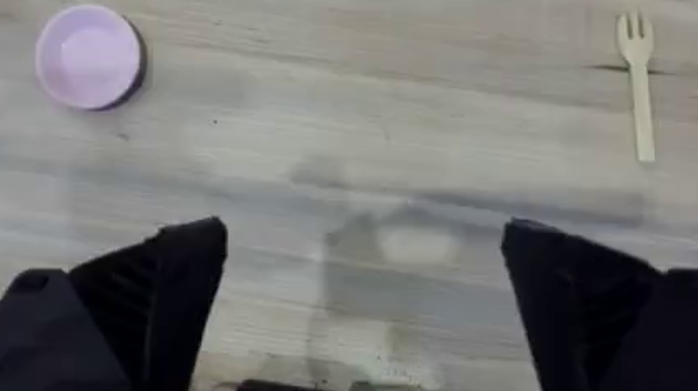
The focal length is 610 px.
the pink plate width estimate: 0.081 m
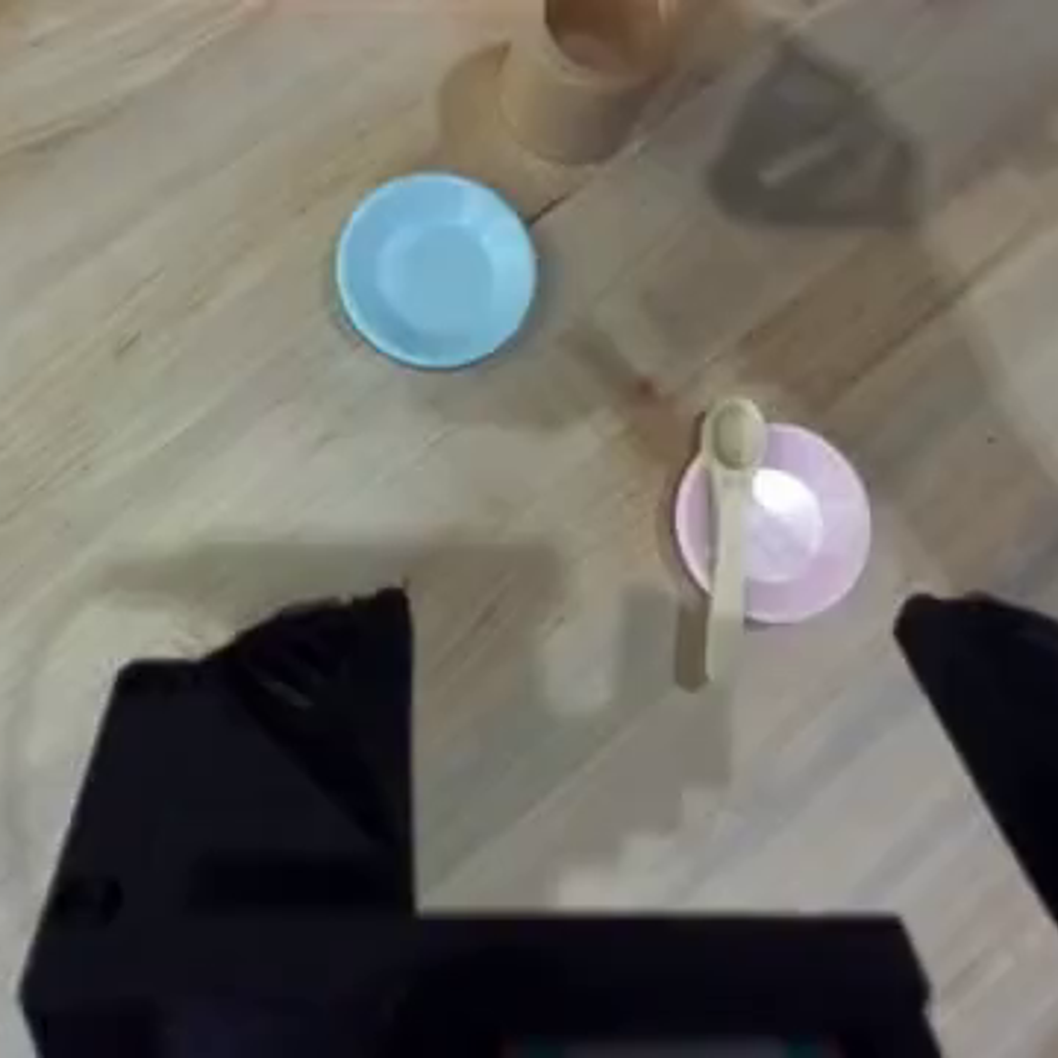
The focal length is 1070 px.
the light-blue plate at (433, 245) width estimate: 0.079 m
